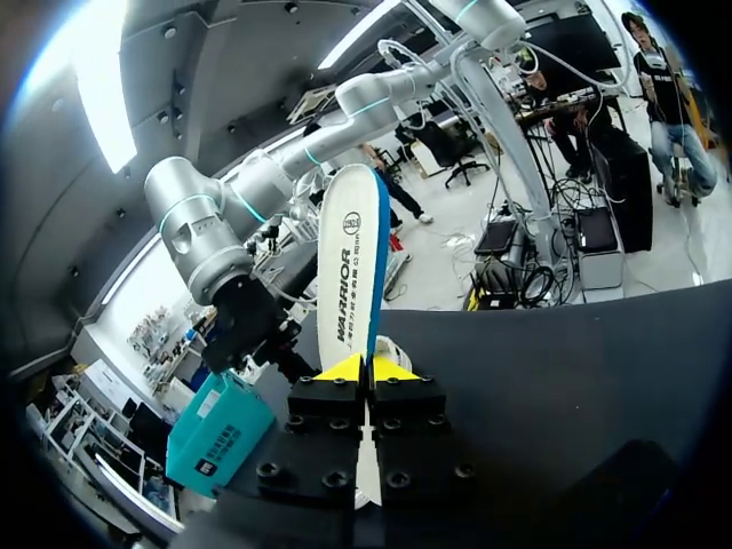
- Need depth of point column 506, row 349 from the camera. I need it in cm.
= 28.5
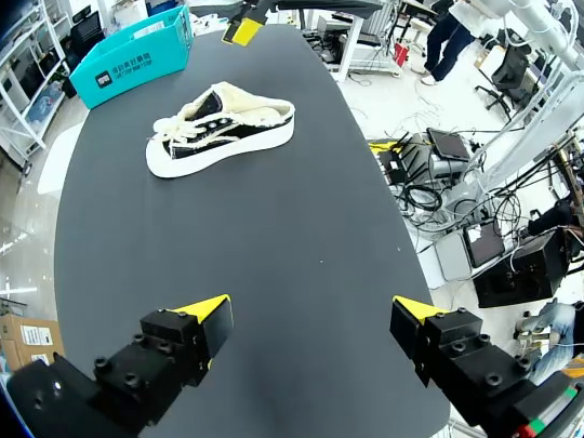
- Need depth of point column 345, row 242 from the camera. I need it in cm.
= 32.0
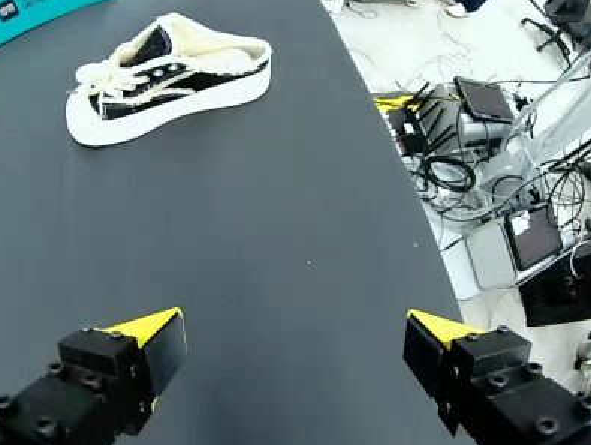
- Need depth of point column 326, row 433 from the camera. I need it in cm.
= 26.5
